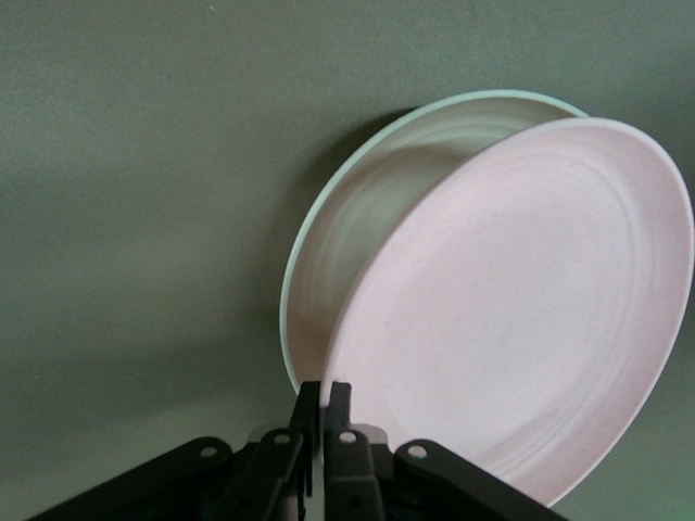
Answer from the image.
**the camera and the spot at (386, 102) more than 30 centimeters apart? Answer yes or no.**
No

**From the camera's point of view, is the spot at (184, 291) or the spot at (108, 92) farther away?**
That's the spot at (184, 291).

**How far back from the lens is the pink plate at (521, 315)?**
That's 18.7 centimeters.

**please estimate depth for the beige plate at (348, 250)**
It's roughly 19.1 centimeters from the lens.

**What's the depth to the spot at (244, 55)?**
Maybe 16.7 centimeters.

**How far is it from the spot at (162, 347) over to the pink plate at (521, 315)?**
It's about 16.4 centimeters.

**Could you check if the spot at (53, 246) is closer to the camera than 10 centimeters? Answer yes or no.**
No

